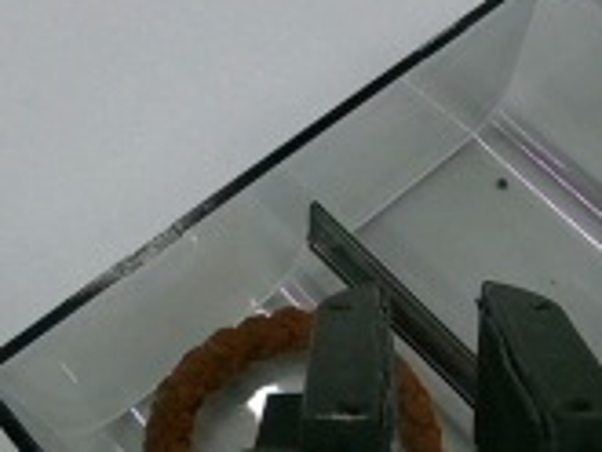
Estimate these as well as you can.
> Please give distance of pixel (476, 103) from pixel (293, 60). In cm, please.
4.9
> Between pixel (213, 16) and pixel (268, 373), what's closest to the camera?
pixel (268, 373)
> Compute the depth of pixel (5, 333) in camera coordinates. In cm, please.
16.0
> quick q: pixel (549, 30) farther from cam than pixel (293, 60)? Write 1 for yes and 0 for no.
0
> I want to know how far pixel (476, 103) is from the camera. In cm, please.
16.6
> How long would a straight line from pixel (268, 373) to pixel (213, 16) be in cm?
9.4
